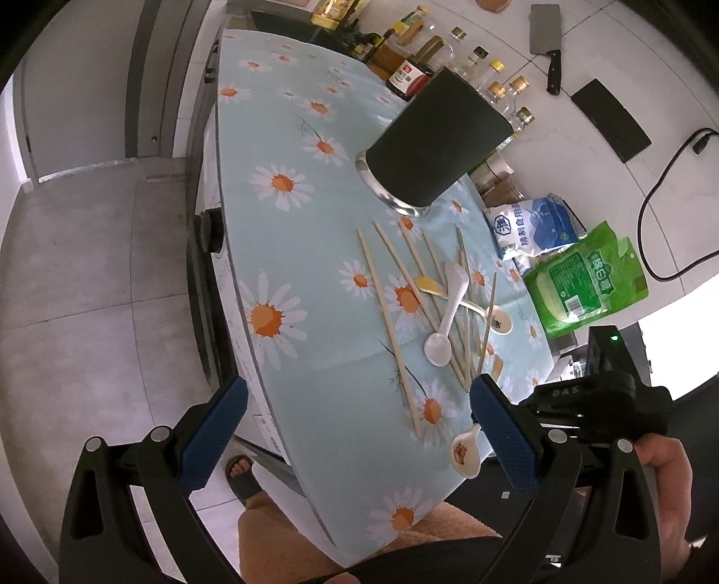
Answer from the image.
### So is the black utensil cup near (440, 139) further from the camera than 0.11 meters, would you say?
Yep.

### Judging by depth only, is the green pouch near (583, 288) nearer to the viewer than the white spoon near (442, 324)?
Nope.

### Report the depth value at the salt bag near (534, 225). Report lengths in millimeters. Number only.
422

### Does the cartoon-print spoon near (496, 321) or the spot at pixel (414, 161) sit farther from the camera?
cartoon-print spoon near (496, 321)

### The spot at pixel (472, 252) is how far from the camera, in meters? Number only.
0.379

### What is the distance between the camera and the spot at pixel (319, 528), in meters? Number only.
0.142

